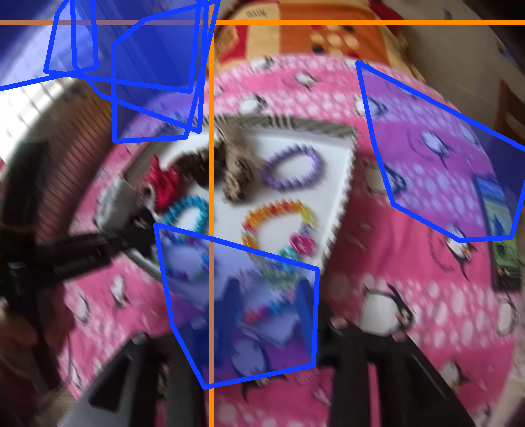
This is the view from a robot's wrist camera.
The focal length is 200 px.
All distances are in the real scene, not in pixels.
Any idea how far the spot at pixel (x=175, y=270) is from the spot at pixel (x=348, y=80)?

Approx. 0.392 m.

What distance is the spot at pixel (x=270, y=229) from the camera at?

Approx. 0.195 m.

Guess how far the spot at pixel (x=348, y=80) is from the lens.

Approx. 0.256 m.

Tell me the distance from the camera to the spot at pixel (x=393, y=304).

Approx. 0.138 m.

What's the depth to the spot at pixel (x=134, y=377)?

Approx. 0.044 m.

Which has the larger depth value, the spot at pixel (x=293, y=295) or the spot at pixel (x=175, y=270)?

The spot at pixel (x=175, y=270).

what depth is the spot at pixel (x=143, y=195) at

Approx. 0.259 m.

